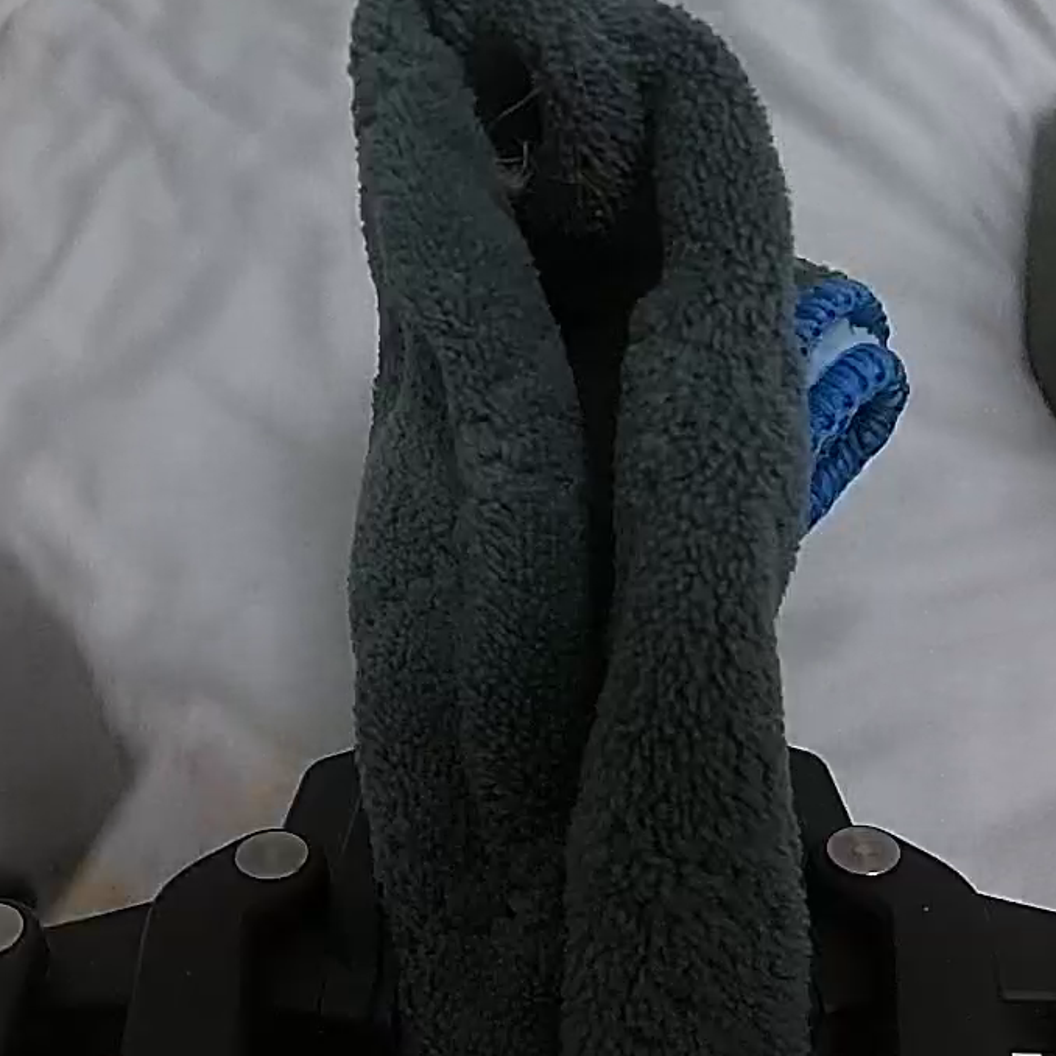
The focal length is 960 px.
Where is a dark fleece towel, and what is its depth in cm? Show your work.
Position in the image: (563, 486)
Edges: (354, 662), (781, 685)
Span in pixels = sqrt((781 - 354)**2 + (685 - 662)**2) = 428 px
Actual span ~ 3.3 cm
Distance = focal length * actual span / span in pixels = 960 * 3.3 / 428 = 7.4 cm
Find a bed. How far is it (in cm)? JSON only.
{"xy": [83, 16], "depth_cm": 18.6}
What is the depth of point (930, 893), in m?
0.07
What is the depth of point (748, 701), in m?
0.07
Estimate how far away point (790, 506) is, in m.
0.07
